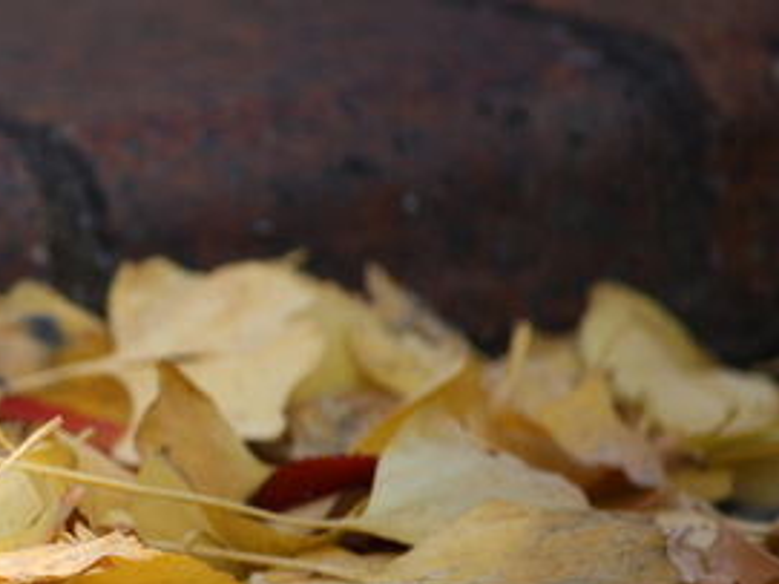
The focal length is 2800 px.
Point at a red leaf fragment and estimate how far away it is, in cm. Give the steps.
Pixel: (314, 478)
Edges: (251, 499), (375, 461)
Apparent span = √((375 - 251)² + (499 - 461)²) = 130 px
True span ≈ 2.8 cm
Depth = focal length × true span / apparent span = 2800 × 2.8 / 130 = 60.3 cm
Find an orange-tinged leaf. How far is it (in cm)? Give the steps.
Pixel: (541, 562)
Edges: (375, 579), (671, 562)
Apparent span = √((671 - 375)² + (579 - 562)²) = 296 px
True span ≈ 5.9 cm
Depth = focal length × true span / apparent span = 2800 × 5.9 / 296 = 55.8 cm
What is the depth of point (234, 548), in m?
0.582
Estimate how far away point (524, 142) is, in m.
0.788
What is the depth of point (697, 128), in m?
0.814
